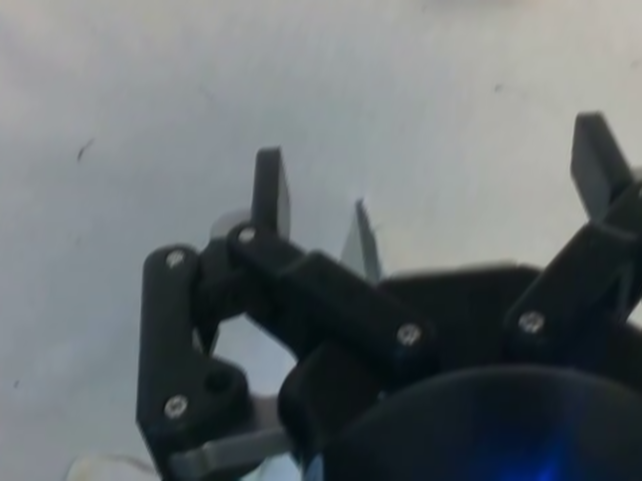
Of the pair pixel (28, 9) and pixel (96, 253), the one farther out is pixel (96, 253).
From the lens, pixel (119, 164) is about 46.3 cm away.
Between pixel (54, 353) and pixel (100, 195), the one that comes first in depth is pixel (100, 195).
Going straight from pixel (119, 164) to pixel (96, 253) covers 7.0 cm.
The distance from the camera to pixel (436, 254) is 50.2 cm.
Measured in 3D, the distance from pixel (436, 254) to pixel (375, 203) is 5.4 cm.
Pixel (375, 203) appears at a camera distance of 47.8 cm.
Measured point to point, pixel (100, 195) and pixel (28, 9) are 11.2 cm apart.
